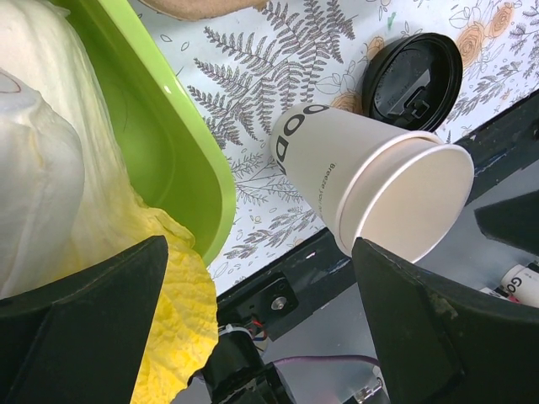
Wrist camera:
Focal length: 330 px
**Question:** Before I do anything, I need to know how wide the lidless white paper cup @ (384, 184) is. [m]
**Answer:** ~0.079 meters

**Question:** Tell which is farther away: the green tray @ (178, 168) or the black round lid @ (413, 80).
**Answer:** the black round lid

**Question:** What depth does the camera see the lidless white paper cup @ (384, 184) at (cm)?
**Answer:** ~16.0 centimeters

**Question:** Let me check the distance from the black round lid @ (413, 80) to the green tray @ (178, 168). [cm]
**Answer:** ~21.3 centimeters

